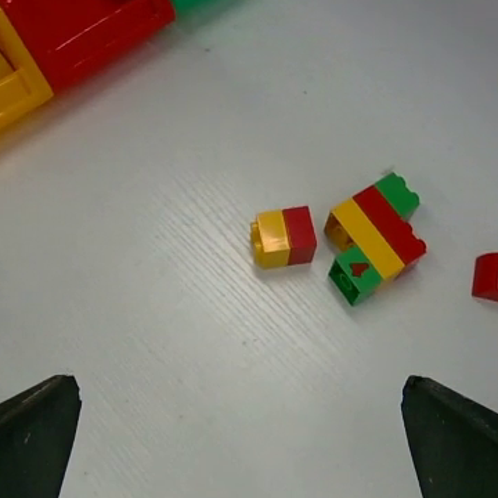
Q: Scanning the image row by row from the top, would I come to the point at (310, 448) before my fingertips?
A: No
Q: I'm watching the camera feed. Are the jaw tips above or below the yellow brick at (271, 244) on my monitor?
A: Below
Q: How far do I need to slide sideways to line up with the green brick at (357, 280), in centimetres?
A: 8.0 centimetres right
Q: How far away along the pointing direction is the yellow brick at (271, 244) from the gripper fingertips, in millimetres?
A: Roughly 201 millimetres
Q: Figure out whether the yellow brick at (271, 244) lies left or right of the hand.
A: Right
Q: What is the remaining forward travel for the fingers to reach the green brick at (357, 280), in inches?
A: Roughly 7.0 inches
